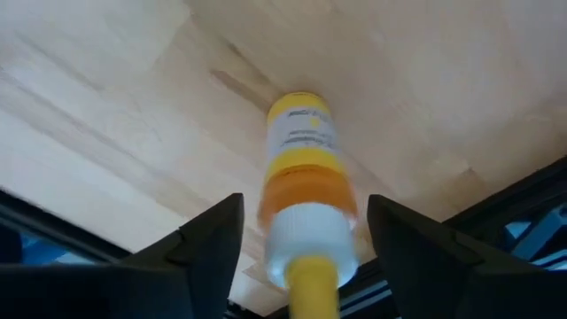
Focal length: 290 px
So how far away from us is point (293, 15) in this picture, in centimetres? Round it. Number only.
13

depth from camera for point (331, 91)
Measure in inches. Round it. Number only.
6

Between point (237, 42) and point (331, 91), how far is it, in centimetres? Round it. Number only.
5

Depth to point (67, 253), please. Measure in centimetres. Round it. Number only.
23

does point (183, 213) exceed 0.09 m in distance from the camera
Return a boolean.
true

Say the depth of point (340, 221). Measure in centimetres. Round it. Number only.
9

